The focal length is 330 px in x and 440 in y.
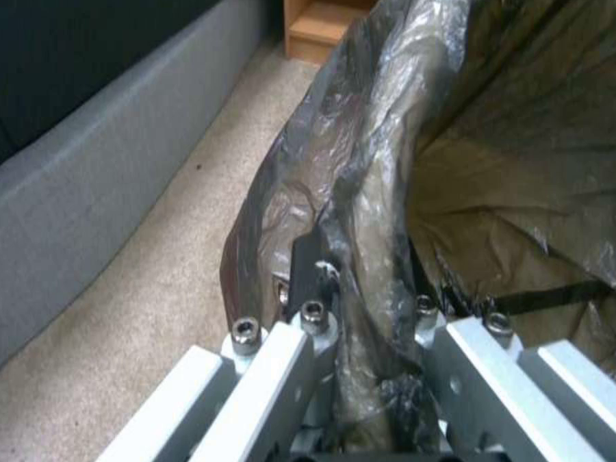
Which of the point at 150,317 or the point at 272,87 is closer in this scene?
the point at 150,317

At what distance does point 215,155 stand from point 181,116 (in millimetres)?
100

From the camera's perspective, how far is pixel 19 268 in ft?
1.373

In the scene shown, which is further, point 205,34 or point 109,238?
point 205,34

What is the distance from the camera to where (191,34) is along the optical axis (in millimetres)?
623

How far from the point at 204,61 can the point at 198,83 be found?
39mm

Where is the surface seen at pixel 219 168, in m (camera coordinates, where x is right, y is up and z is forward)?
(-0.187, 0.098, 0.696)

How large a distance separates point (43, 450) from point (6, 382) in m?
0.106

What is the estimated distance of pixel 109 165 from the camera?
1.640ft

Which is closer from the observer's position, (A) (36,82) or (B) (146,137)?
(A) (36,82)

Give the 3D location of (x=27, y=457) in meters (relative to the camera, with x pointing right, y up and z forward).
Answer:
(-0.339, -0.206, 0.388)

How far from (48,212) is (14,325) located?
0.128 m

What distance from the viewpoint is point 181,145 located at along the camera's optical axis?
2.202 feet

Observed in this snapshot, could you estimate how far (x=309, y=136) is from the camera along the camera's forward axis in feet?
0.519

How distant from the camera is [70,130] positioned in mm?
442

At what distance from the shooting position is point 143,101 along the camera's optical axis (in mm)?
536

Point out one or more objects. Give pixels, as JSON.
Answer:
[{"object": "dark crinkled bag", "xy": [386, 157]}]

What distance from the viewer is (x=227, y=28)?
2.452 feet
